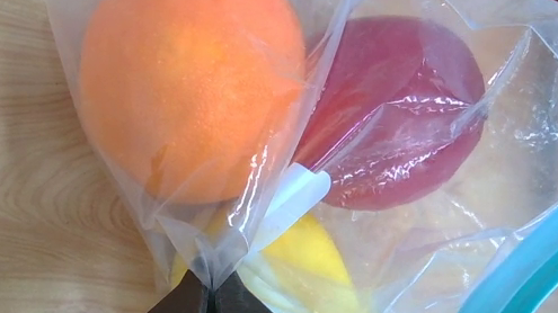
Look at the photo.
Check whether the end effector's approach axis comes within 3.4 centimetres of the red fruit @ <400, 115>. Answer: nope
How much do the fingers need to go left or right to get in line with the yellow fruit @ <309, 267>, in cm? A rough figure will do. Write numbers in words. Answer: right four centimetres
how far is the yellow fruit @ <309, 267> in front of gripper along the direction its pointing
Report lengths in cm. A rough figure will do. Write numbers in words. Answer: one centimetre
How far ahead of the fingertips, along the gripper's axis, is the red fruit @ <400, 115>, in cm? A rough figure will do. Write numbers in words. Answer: five centimetres
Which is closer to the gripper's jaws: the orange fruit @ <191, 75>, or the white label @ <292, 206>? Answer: the white label
